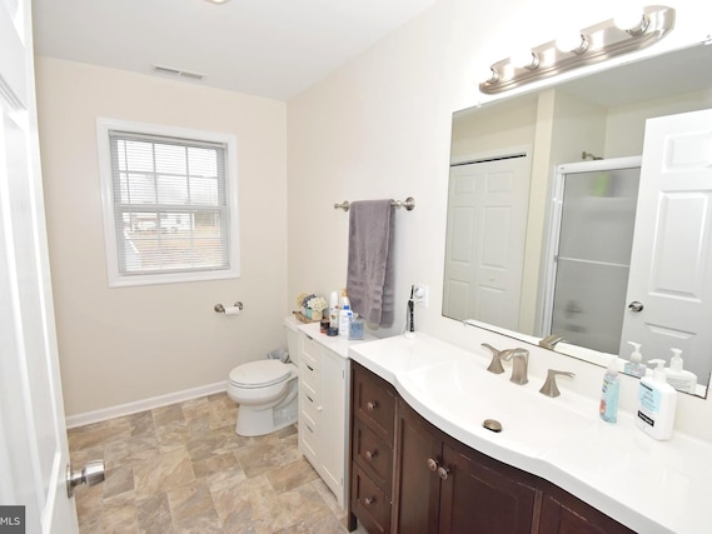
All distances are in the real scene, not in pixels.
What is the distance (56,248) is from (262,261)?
1.45 meters

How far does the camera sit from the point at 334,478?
196 cm

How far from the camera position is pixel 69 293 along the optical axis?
244 cm

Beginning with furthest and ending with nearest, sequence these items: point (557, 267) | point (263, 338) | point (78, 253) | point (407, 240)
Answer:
point (263, 338), point (78, 253), point (407, 240), point (557, 267)

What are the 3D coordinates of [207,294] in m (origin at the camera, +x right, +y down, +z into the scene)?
(-1.24, 0.23, 2.96)

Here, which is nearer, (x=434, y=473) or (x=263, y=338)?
(x=434, y=473)

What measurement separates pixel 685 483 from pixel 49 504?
130cm

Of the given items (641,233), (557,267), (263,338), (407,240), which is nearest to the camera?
(641,233)

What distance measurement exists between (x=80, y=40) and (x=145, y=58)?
0.34 meters

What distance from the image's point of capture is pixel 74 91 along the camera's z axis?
231 centimetres

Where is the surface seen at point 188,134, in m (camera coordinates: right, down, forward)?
(-1.29, -1.02, 2.73)

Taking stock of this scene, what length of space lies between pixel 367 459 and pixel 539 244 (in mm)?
1211

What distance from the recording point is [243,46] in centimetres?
214

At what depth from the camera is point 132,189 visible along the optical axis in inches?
103

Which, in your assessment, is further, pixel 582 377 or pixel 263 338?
pixel 263 338

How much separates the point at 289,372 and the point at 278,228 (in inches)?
51.1

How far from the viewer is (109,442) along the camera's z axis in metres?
2.39

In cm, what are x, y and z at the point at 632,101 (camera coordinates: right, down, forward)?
(86, -51, 118)

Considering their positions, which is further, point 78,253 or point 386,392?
point 78,253

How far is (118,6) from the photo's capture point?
1.73 meters

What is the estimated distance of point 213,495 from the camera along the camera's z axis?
1.98 metres

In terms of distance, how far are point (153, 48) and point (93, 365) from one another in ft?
7.24

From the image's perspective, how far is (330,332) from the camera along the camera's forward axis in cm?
212
